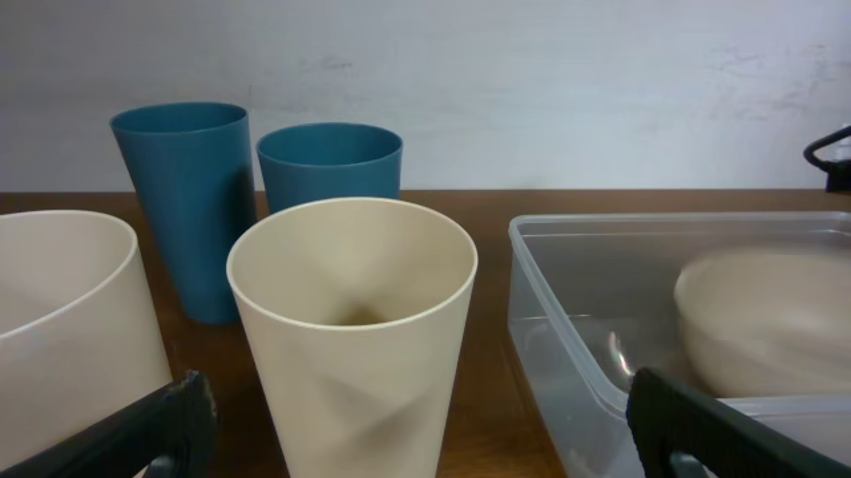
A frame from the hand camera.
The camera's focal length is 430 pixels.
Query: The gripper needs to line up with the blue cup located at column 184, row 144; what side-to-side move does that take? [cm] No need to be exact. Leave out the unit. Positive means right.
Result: -16
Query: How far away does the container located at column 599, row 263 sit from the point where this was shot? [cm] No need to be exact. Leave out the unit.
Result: 36
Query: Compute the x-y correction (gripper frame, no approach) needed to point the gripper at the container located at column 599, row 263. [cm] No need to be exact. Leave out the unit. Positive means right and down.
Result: 14, 10
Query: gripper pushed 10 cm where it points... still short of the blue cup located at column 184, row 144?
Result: Yes
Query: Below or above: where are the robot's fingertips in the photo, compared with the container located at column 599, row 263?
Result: Below
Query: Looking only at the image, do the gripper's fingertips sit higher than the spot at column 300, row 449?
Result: Yes
